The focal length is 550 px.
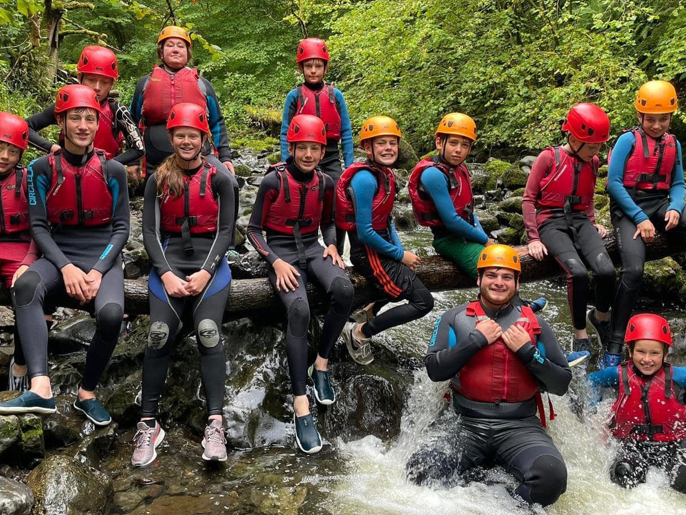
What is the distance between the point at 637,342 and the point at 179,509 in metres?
3.83

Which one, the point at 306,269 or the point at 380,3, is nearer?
the point at 306,269

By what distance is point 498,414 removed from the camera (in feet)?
14.3

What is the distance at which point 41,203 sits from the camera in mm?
4592

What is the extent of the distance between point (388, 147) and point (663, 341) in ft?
9.47

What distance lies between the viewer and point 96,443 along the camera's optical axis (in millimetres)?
4537

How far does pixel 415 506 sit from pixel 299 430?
118cm

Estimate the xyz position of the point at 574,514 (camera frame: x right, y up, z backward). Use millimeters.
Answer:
(1705, -1888, -4175)

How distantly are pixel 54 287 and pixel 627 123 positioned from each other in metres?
11.5

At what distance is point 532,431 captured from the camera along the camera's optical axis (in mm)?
4306

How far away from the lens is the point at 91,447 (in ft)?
14.7

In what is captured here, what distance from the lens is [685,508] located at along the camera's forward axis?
4312 mm

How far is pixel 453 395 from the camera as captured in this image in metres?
4.66

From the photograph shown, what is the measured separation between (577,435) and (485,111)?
43.1ft

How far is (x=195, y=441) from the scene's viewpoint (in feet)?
16.1

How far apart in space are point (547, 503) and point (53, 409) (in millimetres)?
3739

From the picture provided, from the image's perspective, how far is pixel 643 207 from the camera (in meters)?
5.82

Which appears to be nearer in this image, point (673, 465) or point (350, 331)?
point (673, 465)

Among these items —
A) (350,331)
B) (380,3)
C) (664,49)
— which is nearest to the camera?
(350,331)

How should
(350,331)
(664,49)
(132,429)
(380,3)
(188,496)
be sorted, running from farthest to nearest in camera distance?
1. (380,3)
2. (664,49)
3. (350,331)
4. (132,429)
5. (188,496)

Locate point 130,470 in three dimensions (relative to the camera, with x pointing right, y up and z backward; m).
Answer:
(-1.68, -1.68, -4.38)

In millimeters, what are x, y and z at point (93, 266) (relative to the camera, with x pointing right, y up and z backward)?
(-2123, -71, -4655)

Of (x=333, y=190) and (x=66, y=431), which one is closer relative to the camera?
(x=66, y=431)
